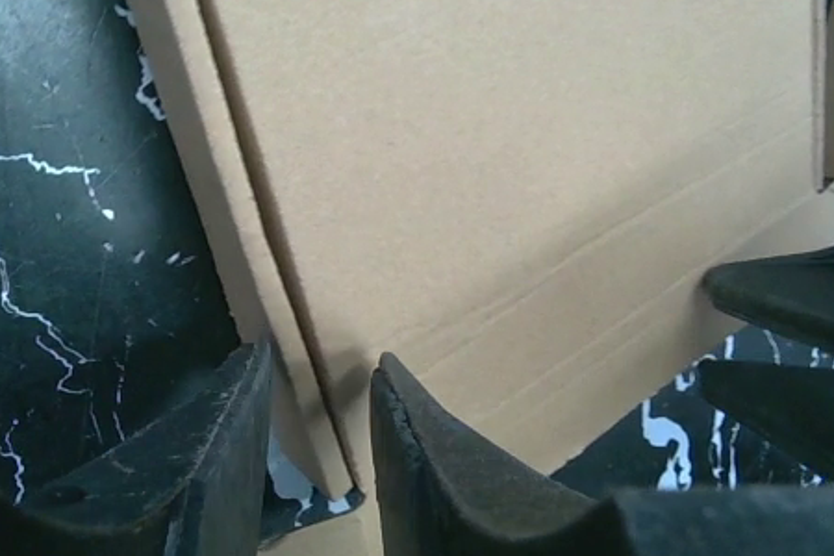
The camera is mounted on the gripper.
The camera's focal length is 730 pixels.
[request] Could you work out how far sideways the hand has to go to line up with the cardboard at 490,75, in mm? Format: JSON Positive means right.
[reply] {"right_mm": 37}
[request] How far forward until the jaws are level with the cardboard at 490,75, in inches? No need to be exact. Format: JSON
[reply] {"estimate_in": 2}
